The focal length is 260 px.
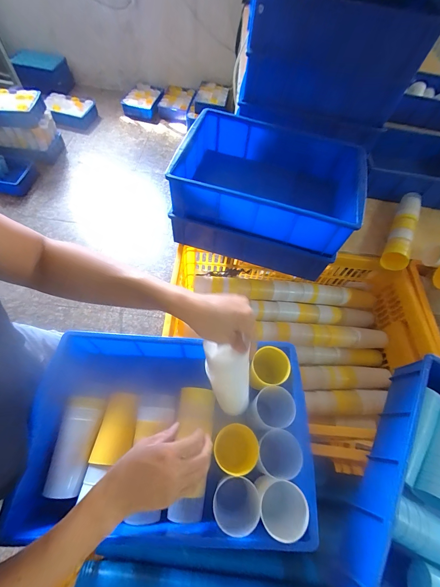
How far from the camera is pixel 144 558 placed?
1.783ft

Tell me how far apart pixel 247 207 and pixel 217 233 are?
0.341 ft

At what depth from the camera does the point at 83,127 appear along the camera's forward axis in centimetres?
202.9

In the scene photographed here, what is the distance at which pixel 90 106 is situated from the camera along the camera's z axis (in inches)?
80.46

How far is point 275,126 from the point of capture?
61.9cm

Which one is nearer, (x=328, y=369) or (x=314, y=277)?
(x=314, y=277)

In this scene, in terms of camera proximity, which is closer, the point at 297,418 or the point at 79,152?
the point at 297,418

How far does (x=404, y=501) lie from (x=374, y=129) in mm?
827

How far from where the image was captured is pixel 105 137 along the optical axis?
6.631 feet

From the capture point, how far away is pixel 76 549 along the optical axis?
0.265m

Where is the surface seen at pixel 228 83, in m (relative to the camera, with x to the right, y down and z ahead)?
(0.076, -1.806, 2.198)

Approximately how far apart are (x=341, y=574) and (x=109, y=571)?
46.1 cm

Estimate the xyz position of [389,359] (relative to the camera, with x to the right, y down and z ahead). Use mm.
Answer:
(477, 184, 718)

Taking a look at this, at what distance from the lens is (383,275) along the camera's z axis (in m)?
0.739

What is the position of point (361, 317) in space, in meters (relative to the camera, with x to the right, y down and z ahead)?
(0.437, 0.073, 0.791)

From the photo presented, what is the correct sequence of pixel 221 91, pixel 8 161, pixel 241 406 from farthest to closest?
1. pixel 221 91
2. pixel 8 161
3. pixel 241 406

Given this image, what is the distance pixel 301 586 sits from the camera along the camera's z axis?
528 millimetres

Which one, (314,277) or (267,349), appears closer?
(267,349)

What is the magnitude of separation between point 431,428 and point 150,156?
7.516ft

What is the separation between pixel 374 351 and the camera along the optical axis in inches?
29.85

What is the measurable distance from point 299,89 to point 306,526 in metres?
0.948

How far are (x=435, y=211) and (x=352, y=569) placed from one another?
0.941 meters

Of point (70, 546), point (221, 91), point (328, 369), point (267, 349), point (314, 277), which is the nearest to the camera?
point (70, 546)
